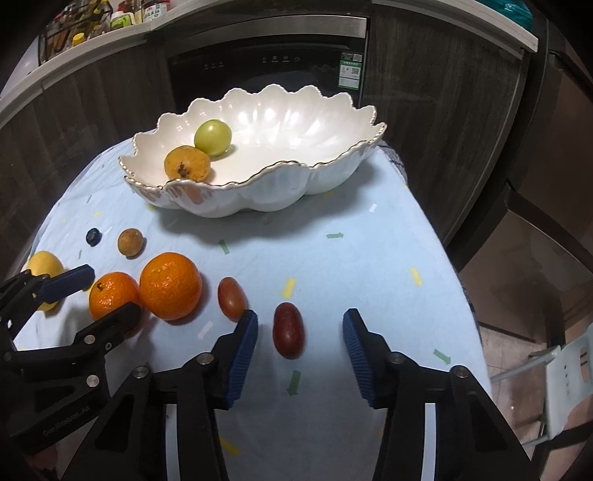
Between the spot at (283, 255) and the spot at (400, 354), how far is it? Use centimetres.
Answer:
About 11.4 centimetres
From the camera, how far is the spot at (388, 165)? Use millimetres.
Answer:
About 244 millimetres
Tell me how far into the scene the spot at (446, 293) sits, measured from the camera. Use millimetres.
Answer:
About 145 millimetres
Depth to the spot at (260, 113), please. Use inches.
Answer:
About 11.6 inches
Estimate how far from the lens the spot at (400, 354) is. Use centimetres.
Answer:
About 7.6 centimetres
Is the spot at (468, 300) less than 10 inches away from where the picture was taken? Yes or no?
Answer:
Yes
